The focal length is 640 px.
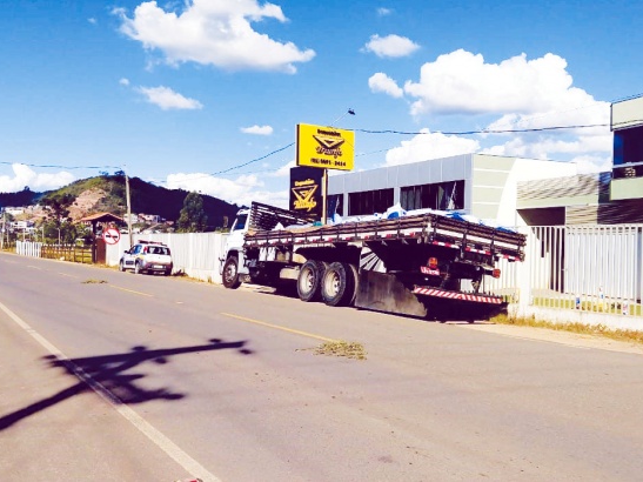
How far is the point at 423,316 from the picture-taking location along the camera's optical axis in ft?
50.5

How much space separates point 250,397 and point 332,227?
36.9ft

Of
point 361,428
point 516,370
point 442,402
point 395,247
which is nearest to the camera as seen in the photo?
point 361,428

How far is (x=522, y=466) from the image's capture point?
4966 millimetres

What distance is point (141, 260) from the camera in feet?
112

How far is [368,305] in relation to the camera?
54.1ft

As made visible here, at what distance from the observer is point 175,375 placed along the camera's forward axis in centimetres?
783

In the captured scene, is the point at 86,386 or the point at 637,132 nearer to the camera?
the point at 86,386

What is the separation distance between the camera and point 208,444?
525 centimetres

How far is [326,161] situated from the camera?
38091 millimetres

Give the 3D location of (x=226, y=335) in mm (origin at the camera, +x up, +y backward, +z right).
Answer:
(-1647, -11163, -1659)

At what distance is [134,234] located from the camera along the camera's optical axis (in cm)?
4668

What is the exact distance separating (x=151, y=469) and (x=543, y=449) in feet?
10.4

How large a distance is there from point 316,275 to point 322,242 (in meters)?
1.07

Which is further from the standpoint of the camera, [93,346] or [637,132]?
[637,132]

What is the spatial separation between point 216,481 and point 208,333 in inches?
279

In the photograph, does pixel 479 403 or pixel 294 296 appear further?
pixel 294 296

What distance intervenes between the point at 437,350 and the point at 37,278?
20.8 meters

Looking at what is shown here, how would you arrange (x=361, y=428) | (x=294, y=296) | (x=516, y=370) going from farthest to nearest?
(x=294, y=296) > (x=516, y=370) > (x=361, y=428)

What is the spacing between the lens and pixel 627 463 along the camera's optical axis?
5.12m

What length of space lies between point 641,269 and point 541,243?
259cm

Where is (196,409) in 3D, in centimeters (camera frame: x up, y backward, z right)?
(-166, -631, -123)

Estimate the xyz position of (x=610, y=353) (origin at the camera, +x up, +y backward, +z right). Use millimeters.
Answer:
(-1894, -11030, 4874)
